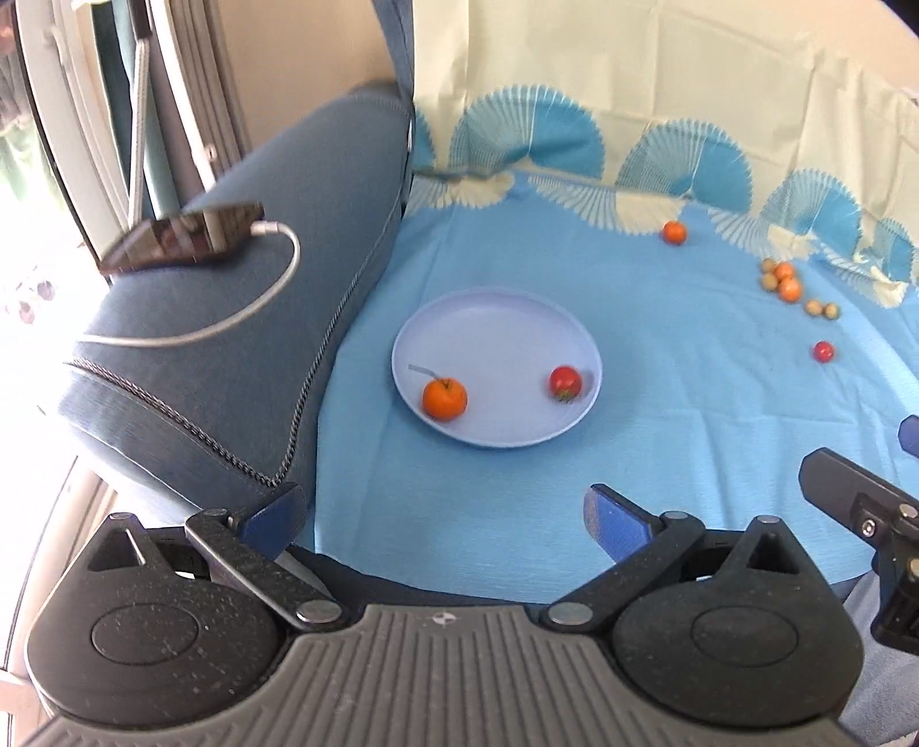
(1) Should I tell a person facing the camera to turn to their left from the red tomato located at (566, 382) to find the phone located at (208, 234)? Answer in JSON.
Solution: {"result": "no"}
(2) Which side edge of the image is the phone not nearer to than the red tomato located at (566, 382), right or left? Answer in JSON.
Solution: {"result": "right"}
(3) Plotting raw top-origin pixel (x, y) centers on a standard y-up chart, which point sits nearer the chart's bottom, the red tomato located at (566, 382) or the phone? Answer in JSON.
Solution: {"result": "the phone"}
